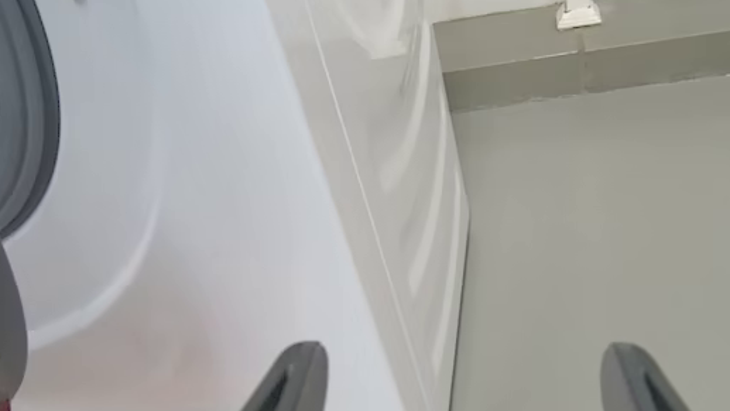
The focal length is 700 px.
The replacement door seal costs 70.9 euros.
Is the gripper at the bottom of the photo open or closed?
It is open
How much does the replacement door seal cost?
70.9 euros
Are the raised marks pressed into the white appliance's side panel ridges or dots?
Ridges
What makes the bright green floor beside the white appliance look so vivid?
The floor isn't bright green; it is a dull grey.
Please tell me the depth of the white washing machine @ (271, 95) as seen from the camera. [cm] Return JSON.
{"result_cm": 41.5}
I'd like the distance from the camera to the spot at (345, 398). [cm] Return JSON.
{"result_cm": 54.6}
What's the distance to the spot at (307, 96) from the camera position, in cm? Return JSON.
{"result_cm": 42.8}
